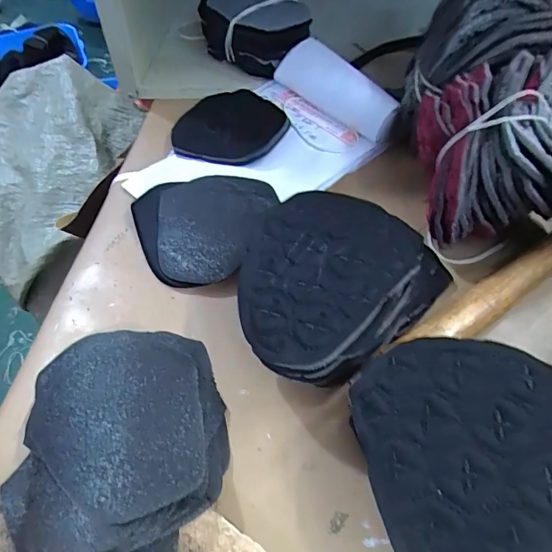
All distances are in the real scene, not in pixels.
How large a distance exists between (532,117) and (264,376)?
21.8 cm

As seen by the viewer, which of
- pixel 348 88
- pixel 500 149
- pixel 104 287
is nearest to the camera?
pixel 500 149

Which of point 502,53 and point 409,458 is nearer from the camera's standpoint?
point 409,458

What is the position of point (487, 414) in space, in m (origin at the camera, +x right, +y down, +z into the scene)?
(0.091, 0.061, 0.182)

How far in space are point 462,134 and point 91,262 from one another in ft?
0.887

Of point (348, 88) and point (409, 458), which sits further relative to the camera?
point (348, 88)

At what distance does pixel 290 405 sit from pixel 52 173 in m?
0.694

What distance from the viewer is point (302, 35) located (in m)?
0.422

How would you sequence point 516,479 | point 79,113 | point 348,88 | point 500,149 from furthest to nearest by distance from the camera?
point 79,113
point 348,88
point 500,149
point 516,479

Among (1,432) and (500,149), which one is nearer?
(1,432)

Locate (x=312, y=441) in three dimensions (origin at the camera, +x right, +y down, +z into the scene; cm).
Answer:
(2.0, 9.6, 23.2)

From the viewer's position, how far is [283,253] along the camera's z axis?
0.794 feet

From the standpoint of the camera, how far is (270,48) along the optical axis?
0.421 metres

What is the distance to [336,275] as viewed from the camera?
0.229 metres

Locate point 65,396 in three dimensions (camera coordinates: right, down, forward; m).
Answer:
(-0.122, 0.070, 0.225)

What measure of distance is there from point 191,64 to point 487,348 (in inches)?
16.50

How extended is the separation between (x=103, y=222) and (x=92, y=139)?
0.504 meters

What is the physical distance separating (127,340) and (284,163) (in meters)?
0.201

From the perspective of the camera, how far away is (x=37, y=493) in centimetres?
18.6

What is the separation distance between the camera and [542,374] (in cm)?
19.2

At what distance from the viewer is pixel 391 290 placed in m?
0.215

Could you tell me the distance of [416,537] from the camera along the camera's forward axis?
16.5cm

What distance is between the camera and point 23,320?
1081 millimetres
